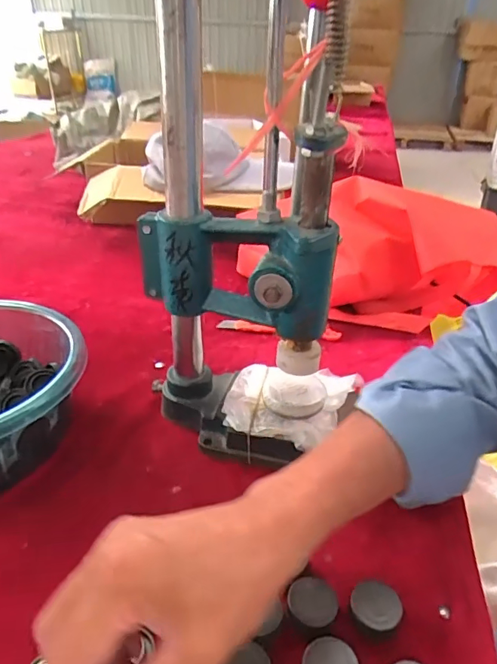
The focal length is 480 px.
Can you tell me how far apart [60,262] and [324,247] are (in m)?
0.605

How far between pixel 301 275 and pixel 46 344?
0.276 meters

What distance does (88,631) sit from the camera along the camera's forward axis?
0.199 meters

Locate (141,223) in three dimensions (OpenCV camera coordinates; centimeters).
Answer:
(-8.6, -8.8, 39.5)

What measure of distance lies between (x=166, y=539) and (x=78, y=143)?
1.208 meters

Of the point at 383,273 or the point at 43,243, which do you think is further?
the point at 43,243

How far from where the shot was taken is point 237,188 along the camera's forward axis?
851 mm

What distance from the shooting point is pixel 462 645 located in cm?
30.2

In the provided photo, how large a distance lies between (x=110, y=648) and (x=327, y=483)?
12.9cm

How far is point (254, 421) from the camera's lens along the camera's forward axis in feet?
1.413

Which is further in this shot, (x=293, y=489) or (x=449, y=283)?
(x=449, y=283)

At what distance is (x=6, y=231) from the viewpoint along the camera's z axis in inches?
35.49

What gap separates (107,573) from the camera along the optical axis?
0.208 metres

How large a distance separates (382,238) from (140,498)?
43.1 cm

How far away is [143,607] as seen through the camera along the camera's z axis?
0.205 metres

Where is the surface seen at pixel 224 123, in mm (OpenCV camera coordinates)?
(-67, -593, 1388)

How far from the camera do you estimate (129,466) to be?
0.424 metres

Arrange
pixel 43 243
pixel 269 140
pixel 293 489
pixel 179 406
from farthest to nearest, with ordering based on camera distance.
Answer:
pixel 43 243 → pixel 179 406 → pixel 269 140 → pixel 293 489

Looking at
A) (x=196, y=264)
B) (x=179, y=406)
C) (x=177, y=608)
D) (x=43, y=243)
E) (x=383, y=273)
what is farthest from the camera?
(x=43, y=243)

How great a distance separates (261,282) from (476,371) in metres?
0.167

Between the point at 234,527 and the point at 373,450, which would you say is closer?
the point at 234,527

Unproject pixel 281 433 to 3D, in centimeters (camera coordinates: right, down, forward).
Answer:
(2.9, 8.9, 41.7)

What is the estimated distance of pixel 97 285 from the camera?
749 millimetres
